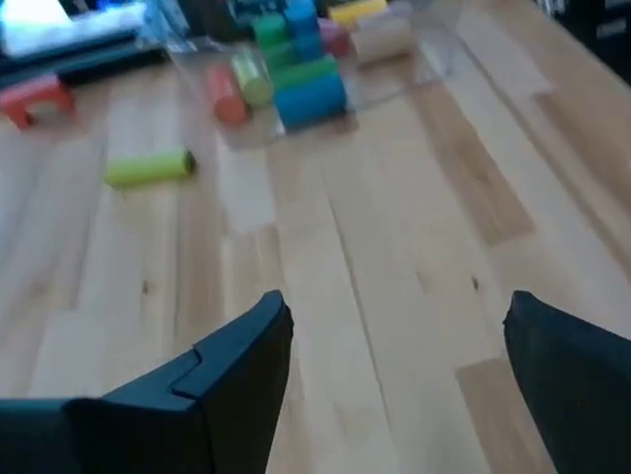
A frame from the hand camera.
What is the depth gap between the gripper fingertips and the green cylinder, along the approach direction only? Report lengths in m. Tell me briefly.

About 0.277 m, forward only.

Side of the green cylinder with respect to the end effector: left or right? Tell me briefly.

That's left.

